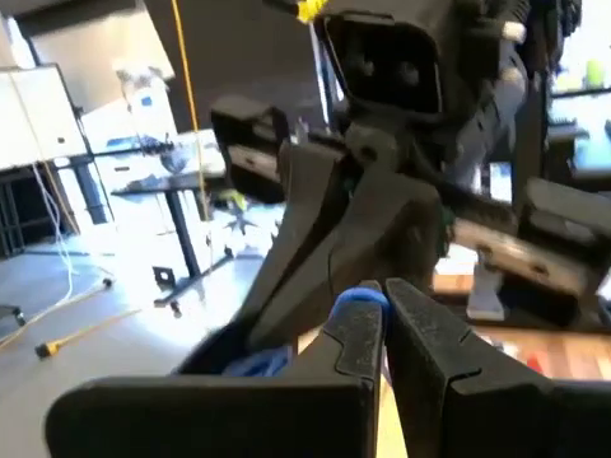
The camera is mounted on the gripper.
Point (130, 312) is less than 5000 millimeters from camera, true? yes
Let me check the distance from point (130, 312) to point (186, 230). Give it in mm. 654 millimeters
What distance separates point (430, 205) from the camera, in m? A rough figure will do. 0.14 meters
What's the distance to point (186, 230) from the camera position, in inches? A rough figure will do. 118 inches
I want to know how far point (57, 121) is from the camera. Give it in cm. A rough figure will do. 386 centimeters
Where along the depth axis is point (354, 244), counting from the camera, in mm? 149 millimeters
